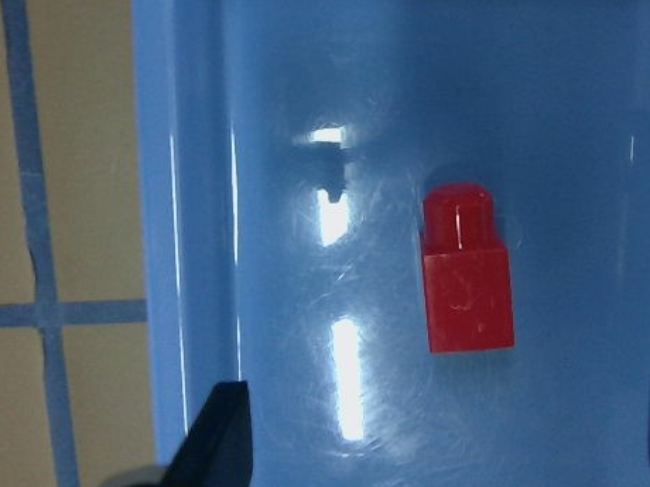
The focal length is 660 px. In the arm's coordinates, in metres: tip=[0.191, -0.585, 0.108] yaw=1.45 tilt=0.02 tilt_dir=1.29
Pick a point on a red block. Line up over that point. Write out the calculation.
Red block: pixel (465, 254)
Where the gripper would land: (427, 294)
Gap right in the picture ≈ 0.014 m
Gap up in the picture ≈ 0.014 m
Picture right, in the arm's axes = (cos(yaw), sin(yaw)) = (cos(1.45), sin(1.45)) = (0.121, 0.993)
Picture up, in the arm's axes = (-sin(yaw), cos(yaw)) = (-0.993, 0.121)
Move = gap right * picture right + gap up * picture up = 0.014 * (0.121, 0.993) + 0.014 * (-0.993, 0.121) = (-0.012, 0.016) m
Target = tip + move = (0.191, -0.585) + (-0.012, 0.016) = (0.179, -0.569) m
Distance to move = sqrt((-0.012)^2 + 0.016^2) = 0.02000 m
Already lined up (within 0.02 m)? 0.02000 >= 0.02, so no
